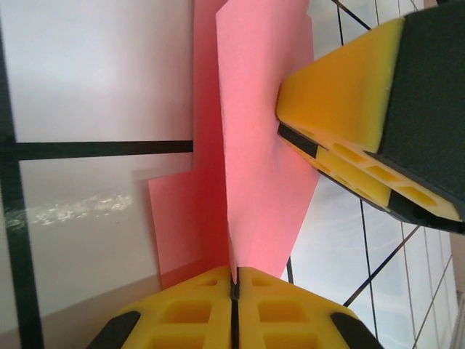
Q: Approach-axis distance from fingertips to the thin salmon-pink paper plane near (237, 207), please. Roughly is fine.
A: Ignoring sideways offset, the thin salmon-pink paper plane near (237, 207) is ahead of the fingertips along the gripper's pointing direction by 2 centimeters.
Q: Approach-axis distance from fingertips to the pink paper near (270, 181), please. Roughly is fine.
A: Ignoring sideways offset, the pink paper near (270, 181) is ahead of the fingertips along the gripper's pointing direction by 4 centimeters.
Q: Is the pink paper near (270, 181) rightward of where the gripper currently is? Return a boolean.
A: True
